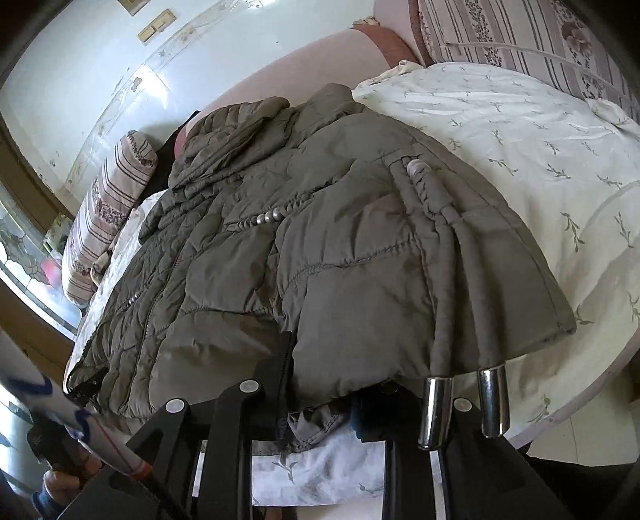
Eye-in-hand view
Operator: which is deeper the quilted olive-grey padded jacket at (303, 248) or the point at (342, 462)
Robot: The quilted olive-grey padded jacket at (303, 248)
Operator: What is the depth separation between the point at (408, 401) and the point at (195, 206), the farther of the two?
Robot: 29.6 cm
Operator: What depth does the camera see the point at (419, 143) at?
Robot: 14.7 cm
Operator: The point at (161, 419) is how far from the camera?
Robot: 5.5 cm
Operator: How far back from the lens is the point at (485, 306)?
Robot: 6.5 cm
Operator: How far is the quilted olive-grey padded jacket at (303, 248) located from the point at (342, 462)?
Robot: 11.0 cm
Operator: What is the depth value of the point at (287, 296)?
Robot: 13.2 cm
